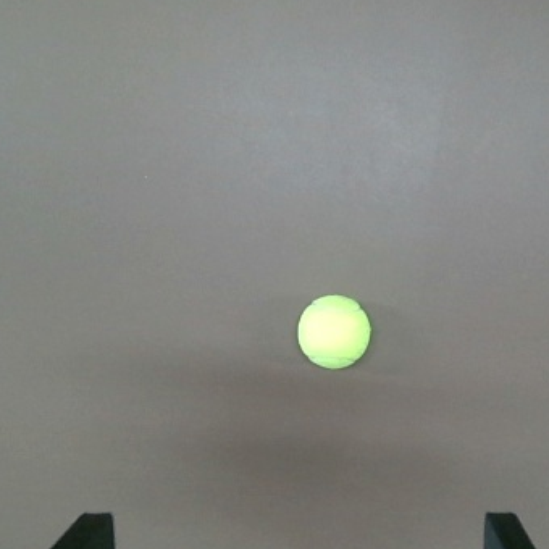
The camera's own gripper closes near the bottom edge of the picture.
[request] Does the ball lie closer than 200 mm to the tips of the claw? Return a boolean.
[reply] False
